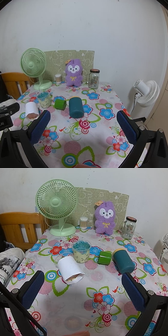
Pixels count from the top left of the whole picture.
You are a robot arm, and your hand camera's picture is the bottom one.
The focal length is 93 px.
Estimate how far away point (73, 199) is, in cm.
42.4
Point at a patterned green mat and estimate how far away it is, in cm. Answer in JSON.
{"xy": [100, 198], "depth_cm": 57.8}
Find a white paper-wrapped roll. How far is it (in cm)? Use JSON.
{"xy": [70, 269], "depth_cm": 27.4}
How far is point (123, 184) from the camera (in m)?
0.502
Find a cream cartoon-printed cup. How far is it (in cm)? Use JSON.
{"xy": [81, 251], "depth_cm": 33.3}
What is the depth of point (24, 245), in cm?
78.1
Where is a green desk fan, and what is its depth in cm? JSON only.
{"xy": [57, 207], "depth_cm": 41.8}
